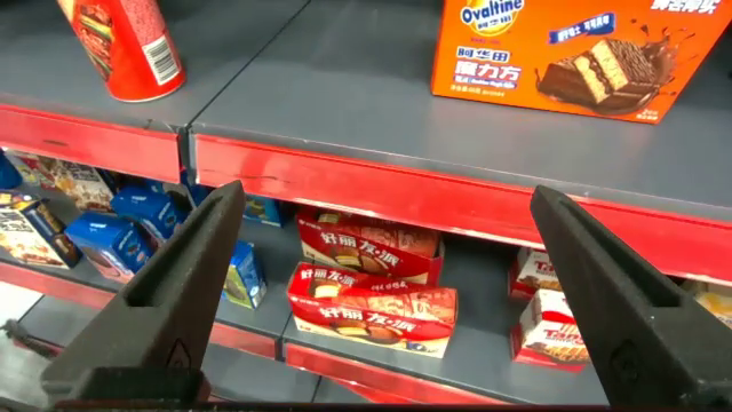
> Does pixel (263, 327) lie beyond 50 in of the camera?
No.
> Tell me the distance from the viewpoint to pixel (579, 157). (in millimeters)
264 mm.
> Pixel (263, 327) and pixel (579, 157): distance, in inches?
20.7 in.
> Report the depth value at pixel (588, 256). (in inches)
3.6 in.
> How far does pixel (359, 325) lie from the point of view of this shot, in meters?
0.557 m.
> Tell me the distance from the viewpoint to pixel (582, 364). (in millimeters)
535 mm.
